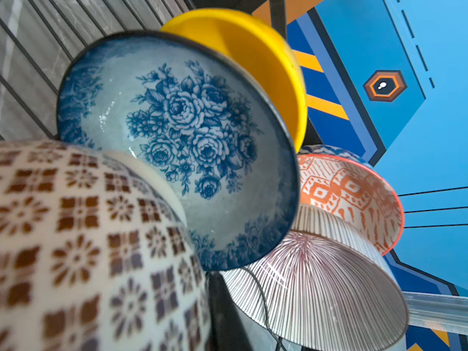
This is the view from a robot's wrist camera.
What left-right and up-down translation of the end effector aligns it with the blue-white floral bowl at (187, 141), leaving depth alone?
Move 0.004 m to the left and 0.016 m up to align with the blue-white floral bowl at (187, 141).
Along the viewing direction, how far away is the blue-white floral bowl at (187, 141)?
The blue-white floral bowl at (187, 141) sits about 0.159 m away.
